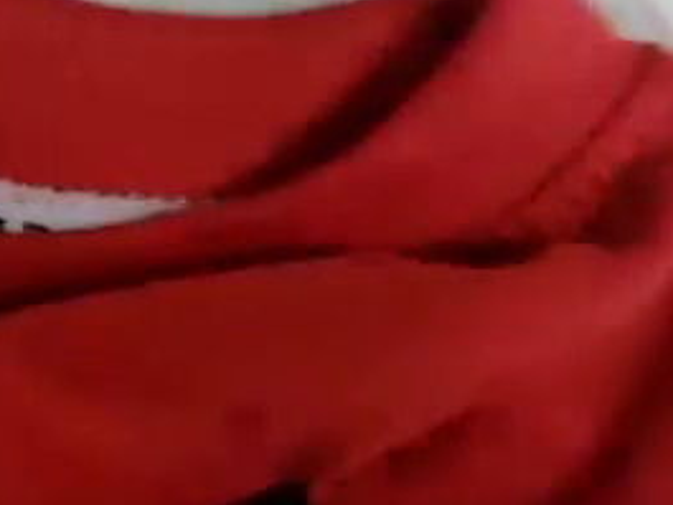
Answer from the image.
how far apart the surface at (554, 194) and the surface at (394, 36)
Answer in metres.
0.026 meters
how far apart the surface at (255, 145) and the surface at (115, 374)
Answer in metres.
0.031 meters
how far apart the surface at (557, 211) and the surface at (458, 313)
Answer in metres.
0.020 meters
Along the viewing direction, how far away is the surface at (95, 8)? Answer in metres.
0.132 meters
camera to the surface at (115, 374) distance pls
Answer in metres.
0.126 meters
Tell me the distance from the camera to the surface at (394, 36). Answer in metres.
0.132 meters
